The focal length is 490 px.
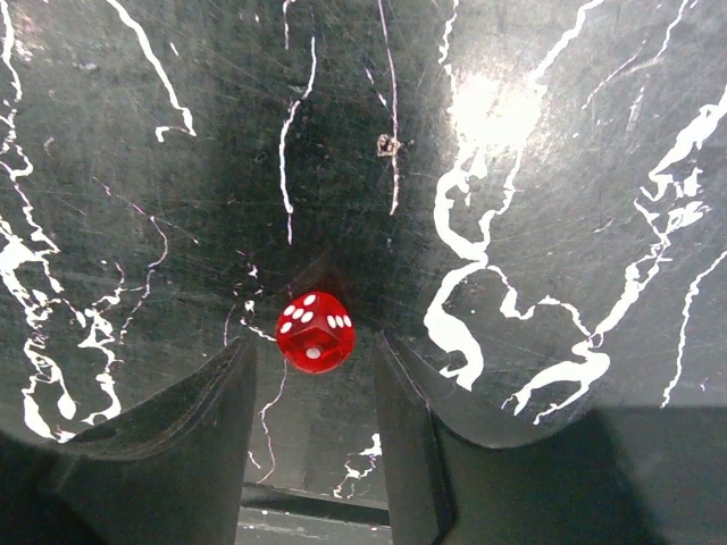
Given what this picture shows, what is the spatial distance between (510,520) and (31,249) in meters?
0.150

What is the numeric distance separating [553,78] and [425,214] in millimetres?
43

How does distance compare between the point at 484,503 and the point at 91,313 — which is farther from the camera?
the point at 91,313

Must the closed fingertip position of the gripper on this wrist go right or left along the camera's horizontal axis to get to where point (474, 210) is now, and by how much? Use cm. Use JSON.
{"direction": "right", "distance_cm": 4.4}

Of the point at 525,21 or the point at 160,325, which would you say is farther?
the point at 160,325

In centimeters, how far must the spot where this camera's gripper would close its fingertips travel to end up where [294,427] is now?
5.9

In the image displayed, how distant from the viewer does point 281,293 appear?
0.494 feet

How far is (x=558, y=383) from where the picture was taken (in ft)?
0.570

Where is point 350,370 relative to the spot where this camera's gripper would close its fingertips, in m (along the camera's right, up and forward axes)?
(0.010, -0.013, 0.022)

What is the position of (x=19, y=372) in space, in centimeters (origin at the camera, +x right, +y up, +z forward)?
(-12.9, -3.8, 17.3)

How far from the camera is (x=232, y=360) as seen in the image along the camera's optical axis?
0.112 m

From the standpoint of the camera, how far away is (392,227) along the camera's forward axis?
0.137 meters

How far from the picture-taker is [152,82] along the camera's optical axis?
11.3cm

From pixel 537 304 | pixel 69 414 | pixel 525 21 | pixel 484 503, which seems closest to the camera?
pixel 484 503

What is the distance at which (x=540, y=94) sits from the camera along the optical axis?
116mm

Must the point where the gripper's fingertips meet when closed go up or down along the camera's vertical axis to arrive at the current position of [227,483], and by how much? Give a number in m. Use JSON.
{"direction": "down", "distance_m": 0.020}

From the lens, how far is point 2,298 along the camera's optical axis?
0.151 meters

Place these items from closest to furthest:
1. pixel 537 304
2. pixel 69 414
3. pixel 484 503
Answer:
pixel 484 503 < pixel 537 304 < pixel 69 414

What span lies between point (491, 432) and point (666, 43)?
0.093 meters

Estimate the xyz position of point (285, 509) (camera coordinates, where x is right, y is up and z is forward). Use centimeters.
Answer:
(-3.7, -11.1, 22.7)

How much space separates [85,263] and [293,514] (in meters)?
0.156

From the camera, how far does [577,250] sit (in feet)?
0.464

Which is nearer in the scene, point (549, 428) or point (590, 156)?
point (590, 156)

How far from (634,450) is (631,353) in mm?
149

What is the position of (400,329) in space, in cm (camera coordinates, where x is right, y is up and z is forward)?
(1.1, -1.8, 15.9)

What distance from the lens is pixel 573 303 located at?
0.502ft

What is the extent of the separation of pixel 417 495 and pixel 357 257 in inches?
3.08
